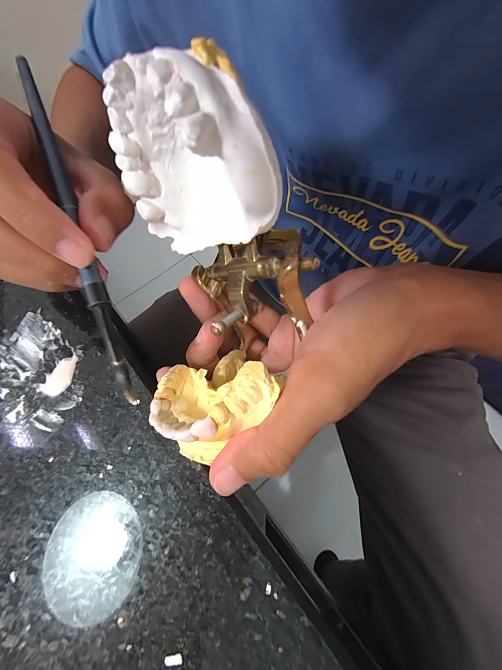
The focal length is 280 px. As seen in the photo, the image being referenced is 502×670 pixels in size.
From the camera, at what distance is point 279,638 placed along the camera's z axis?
108 mm

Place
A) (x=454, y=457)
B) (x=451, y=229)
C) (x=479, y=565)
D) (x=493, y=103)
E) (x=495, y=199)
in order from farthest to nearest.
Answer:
(x=454, y=457), (x=479, y=565), (x=451, y=229), (x=495, y=199), (x=493, y=103)

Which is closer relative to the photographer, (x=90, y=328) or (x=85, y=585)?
(x=85, y=585)

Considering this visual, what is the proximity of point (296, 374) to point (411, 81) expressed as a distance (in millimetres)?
161

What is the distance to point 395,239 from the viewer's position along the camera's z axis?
23.6 cm

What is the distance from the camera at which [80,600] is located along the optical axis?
0.378ft

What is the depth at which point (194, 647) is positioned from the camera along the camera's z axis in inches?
4.26

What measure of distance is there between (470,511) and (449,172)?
0.852 feet

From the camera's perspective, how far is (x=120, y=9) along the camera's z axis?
0.22m

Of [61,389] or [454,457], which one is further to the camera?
[454,457]

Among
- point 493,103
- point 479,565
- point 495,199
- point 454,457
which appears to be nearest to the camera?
point 493,103

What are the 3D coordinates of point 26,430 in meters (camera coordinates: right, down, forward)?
(-0.113, 0.048, 0.143)

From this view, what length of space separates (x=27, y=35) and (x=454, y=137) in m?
1.06

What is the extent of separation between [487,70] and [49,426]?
0.27m

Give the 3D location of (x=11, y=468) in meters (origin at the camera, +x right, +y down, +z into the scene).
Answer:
(-0.115, 0.064, 0.137)

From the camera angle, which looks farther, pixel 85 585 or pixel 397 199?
pixel 397 199

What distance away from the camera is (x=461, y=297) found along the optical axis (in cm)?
12.4

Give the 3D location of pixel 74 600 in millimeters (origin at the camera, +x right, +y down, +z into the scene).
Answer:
(-72, 108, 115)

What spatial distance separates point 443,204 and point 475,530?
9.86 inches

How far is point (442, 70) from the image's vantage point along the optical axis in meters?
0.14

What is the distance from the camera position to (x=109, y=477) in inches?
5.25

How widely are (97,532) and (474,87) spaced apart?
0.27 meters

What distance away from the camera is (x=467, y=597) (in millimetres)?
203
